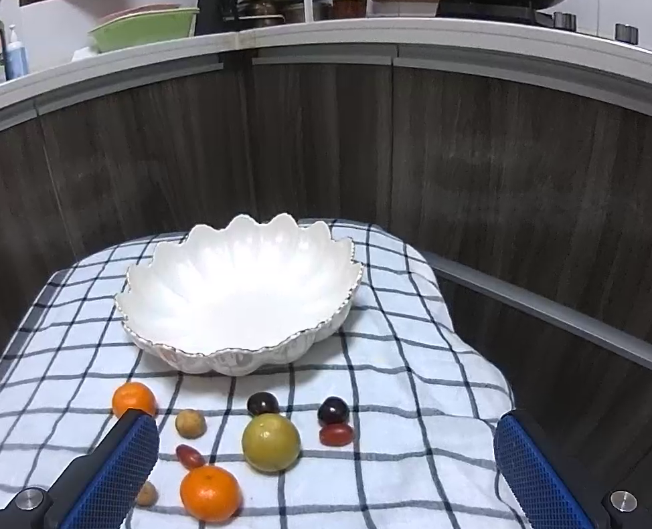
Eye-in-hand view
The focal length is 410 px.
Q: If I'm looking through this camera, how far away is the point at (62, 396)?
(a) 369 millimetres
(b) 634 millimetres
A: (a) 369 millimetres
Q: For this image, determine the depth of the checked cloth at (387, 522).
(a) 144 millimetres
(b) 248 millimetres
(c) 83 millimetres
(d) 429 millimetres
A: (b) 248 millimetres
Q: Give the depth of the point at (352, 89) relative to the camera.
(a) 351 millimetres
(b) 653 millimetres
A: (b) 653 millimetres
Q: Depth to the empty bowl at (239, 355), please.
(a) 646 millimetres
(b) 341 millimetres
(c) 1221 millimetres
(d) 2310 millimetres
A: (b) 341 millimetres
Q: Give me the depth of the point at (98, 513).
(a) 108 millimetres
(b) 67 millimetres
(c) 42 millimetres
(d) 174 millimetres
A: (b) 67 millimetres
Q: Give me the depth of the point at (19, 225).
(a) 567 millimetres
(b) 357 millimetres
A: (a) 567 millimetres
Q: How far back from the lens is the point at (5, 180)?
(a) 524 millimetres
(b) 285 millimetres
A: (a) 524 millimetres
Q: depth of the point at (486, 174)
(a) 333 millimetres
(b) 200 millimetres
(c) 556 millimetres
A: (c) 556 millimetres
